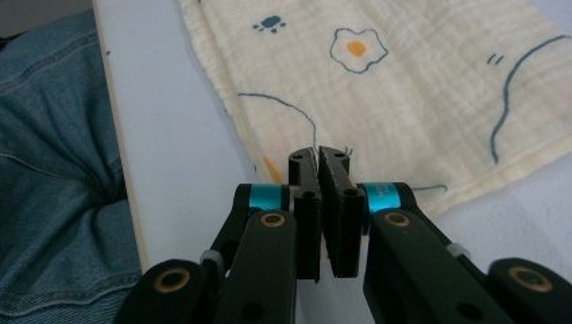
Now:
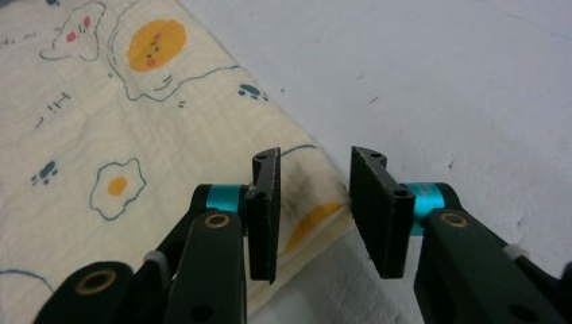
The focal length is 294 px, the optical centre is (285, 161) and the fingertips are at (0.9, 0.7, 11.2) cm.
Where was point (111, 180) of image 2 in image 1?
[348, 42]
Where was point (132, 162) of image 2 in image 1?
[368, 32]
